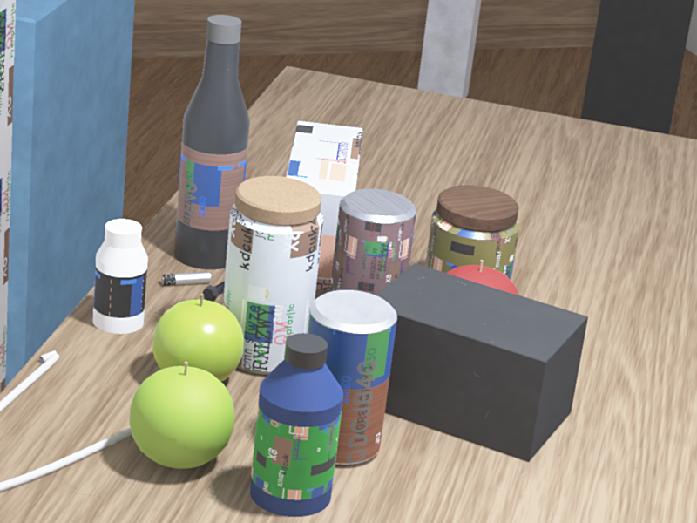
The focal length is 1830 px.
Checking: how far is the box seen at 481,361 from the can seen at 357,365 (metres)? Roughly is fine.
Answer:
roughly 0.1 m
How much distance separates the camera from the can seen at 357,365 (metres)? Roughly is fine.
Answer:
Looks like 1.4 m.
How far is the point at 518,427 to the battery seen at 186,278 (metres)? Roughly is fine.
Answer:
Just about 0.4 m.
